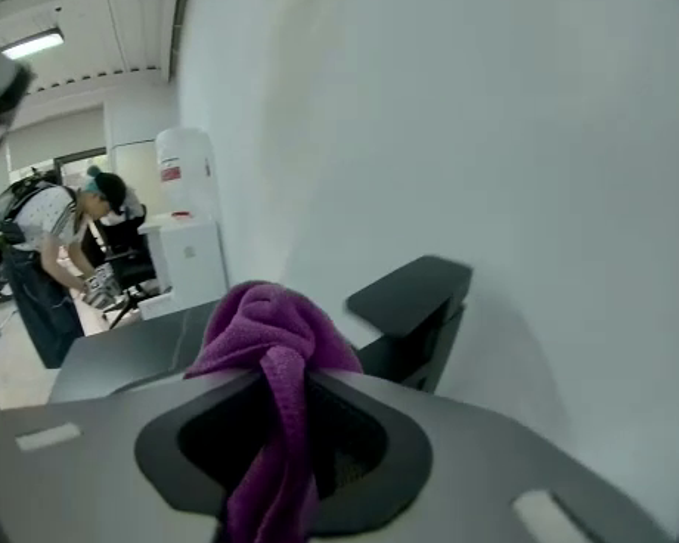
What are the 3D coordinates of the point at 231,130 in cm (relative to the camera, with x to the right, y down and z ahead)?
(-33.8, -46.0, 58.4)

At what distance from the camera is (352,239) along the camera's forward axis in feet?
0.99

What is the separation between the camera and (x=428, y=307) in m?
0.14

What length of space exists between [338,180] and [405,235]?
0.397ft

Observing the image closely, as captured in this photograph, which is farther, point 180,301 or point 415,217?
point 180,301

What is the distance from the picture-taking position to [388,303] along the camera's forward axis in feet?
0.46

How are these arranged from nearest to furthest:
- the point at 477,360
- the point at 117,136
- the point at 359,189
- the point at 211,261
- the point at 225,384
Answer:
the point at 225,384 → the point at 477,360 → the point at 359,189 → the point at 211,261 → the point at 117,136

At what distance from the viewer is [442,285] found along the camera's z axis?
15.7 cm

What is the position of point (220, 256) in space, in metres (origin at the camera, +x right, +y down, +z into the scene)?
(-0.618, -0.077, 1.054)

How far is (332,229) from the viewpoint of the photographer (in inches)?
12.93

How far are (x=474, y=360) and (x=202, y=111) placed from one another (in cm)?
143.3

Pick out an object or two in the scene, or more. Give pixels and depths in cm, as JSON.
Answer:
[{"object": "purple cloth", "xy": [270, 372], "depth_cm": 8.6}, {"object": "black faucet", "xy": [416, 304], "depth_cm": 13.9}]

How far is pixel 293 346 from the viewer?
0.315 feet

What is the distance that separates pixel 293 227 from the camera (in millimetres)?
420

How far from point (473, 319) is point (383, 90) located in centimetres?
24.2

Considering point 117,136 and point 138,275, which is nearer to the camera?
point 138,275

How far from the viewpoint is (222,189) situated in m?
0.83

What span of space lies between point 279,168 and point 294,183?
6.3 cm
